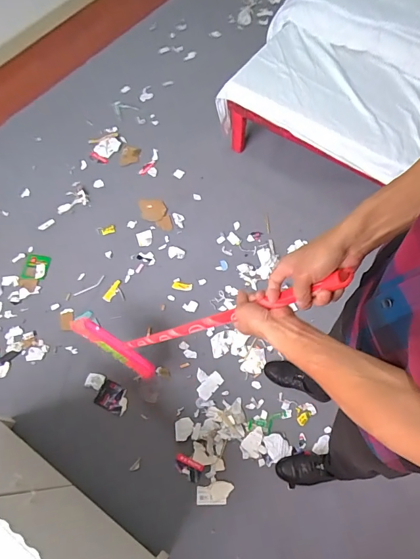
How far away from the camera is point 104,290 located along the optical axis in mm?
1590

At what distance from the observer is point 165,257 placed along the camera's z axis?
163.3 cm

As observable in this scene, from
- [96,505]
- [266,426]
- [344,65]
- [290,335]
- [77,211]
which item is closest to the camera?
[290,335]

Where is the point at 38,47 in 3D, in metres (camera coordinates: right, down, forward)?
(-0.967, -1.303, 2.301)

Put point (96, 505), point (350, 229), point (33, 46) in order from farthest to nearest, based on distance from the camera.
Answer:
point (33, 46) > point (96, 505) > point (350, 229)

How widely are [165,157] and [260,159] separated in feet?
1.589

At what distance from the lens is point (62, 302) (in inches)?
61.67

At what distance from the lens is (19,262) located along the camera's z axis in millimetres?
1682

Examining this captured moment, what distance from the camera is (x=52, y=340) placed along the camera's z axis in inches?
58.73

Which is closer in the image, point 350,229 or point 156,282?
point 350,229

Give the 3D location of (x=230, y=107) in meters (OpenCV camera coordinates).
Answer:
(0.096, -0.752, 1.713)

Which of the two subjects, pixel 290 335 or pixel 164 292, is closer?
pixel 290 335

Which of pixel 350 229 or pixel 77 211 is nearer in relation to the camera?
pixel 350 229

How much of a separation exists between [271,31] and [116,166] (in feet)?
3.068

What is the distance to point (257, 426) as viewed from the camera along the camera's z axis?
127.6 cm

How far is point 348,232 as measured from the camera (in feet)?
1.409

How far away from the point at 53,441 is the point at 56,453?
0.046 metres

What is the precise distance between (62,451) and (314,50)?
5.870 feet

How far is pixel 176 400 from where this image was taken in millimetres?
1358

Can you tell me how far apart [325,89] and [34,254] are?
1.380m

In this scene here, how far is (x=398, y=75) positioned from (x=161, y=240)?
3.835 ft

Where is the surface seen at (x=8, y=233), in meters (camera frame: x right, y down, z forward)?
(-0.906, -0.194, 1.747)

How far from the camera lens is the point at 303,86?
146.6 cm
